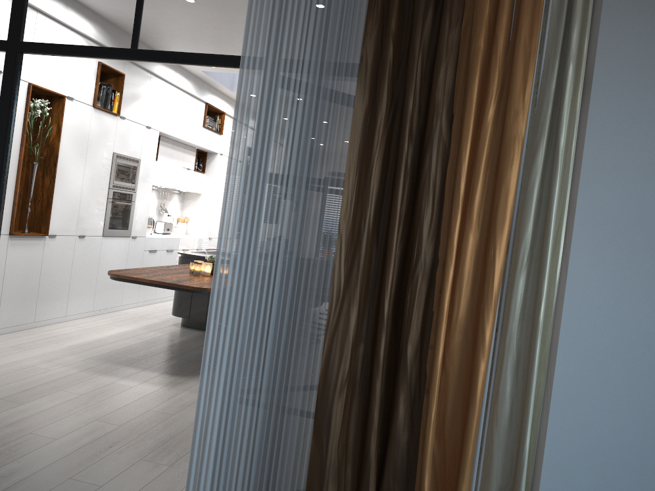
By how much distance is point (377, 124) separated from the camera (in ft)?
7.10

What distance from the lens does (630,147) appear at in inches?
83.5

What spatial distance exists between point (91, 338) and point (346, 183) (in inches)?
179

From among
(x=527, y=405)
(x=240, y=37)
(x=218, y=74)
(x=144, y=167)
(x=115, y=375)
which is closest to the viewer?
(x=527, y=405)

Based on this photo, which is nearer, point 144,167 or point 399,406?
point 399,406

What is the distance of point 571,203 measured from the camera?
2.27m

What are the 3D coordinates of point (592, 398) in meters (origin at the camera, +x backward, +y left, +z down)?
(-2.16, -0.97, 0.56)

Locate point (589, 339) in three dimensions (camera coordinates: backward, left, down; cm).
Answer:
(-216, -97, 35)

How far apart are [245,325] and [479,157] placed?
1.15m

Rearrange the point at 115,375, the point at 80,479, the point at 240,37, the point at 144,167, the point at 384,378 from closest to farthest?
the point at 384,378, the point at 240,37, the point at 80,479, the point at 115,375, the point at 144,167

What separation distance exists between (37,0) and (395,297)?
2352mm

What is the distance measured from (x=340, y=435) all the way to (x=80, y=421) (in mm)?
2259

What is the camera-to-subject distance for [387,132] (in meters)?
2.19

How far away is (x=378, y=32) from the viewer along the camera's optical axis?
218 cm

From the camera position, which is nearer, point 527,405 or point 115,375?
point 527,405

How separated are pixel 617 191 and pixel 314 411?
55.9 inches

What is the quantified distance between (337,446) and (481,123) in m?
1.30

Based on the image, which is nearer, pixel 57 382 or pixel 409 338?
pixel 409 338

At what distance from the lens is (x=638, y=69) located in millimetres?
2114

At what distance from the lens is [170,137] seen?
8.30 m

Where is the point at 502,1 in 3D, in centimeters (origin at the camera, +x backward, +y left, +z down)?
(-213, -65, -90)

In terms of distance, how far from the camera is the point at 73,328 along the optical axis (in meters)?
6.16

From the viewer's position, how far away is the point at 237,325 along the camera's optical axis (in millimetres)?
2404
